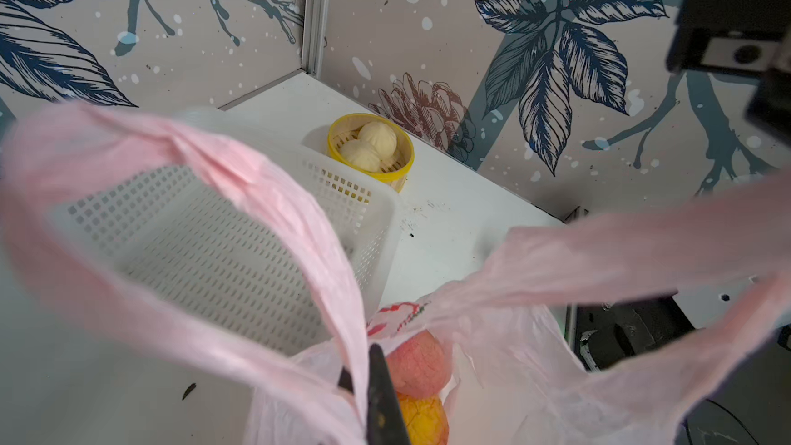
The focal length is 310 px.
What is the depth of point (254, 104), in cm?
66.4
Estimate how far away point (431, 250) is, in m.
0.509
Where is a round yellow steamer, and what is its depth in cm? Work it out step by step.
Position in the image: (343, 131)
Endpoints: (332, 124), (411, 165)
Size in pixels = sqrt((411 - 332)^2 + (165 - 124)^2) = 89 px
Physical size ≈ 16.4 cm
Depth = focal length * physical size / size in pixels = 310 * 16.4 / 89 = 57.1 cm
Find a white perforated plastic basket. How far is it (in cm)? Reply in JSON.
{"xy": [159, 227], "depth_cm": 42.4}
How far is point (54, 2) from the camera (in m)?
0.385
